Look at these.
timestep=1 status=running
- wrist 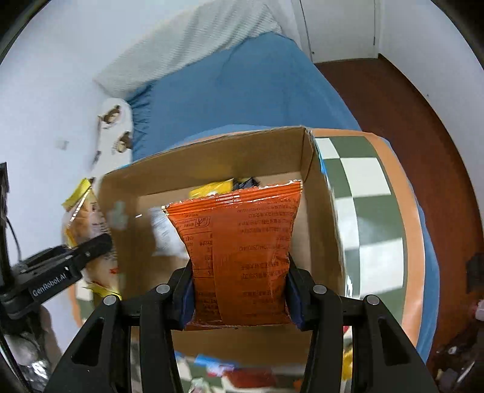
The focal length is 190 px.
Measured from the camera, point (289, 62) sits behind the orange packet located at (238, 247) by 0.648 m.
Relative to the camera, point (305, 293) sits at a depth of 0.074 m.
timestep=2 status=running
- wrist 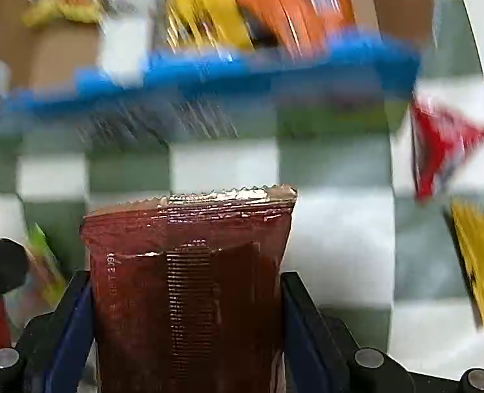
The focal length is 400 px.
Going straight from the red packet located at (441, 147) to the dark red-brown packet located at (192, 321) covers 0.232 m.
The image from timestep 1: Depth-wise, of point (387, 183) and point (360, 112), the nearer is point (387, 183).
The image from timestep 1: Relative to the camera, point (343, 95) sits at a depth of 1.066 m.
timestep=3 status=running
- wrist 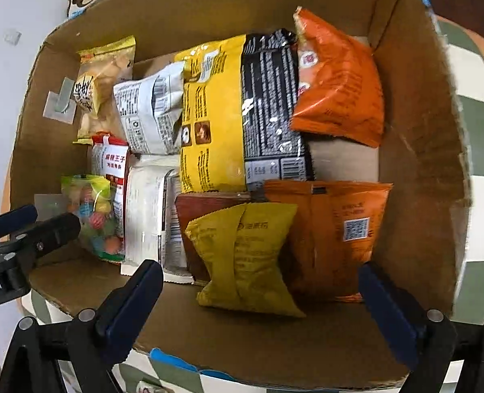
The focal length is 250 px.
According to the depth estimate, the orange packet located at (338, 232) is 0.135 m from the camera.
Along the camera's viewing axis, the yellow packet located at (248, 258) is 0.129 m out.
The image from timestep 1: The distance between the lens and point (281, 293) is 0.086 m.
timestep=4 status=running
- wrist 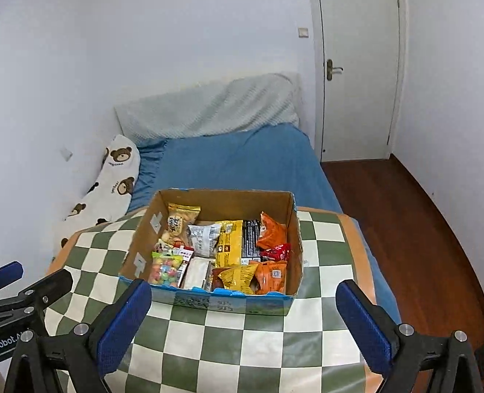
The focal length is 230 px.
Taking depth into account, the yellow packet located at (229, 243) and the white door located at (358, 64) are 1.749 m apart.
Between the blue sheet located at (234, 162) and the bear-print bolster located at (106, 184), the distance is 0.809 m.
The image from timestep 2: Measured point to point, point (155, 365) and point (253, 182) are 0.223 m apart.
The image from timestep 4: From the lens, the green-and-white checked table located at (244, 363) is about 0.334 m away.
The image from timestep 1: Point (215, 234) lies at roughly 0.095 m from the camera.
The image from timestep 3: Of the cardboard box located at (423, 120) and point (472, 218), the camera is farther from the cardboard box located at (423, 120).
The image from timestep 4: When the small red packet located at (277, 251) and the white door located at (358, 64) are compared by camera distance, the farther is the white door.
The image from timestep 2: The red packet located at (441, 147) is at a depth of 0.263 m.
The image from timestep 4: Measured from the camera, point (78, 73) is 1.063 m away.
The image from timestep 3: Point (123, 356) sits 0.066 m from the camera.
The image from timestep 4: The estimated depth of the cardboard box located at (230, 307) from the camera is 0.376 m.
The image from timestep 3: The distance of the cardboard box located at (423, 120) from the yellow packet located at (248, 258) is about 0.119 m.
